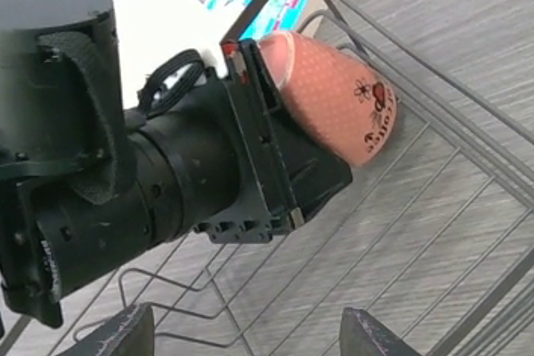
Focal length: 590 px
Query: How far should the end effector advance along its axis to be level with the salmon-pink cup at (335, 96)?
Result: approx. 200 mm
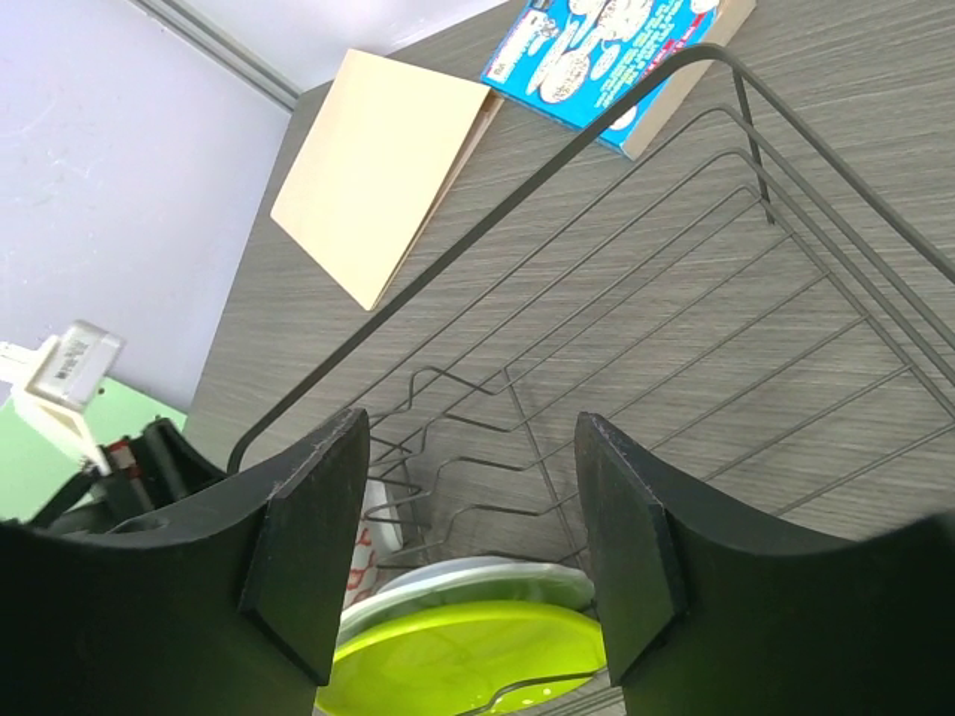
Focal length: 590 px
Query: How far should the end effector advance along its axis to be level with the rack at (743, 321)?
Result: approx. 148 mm
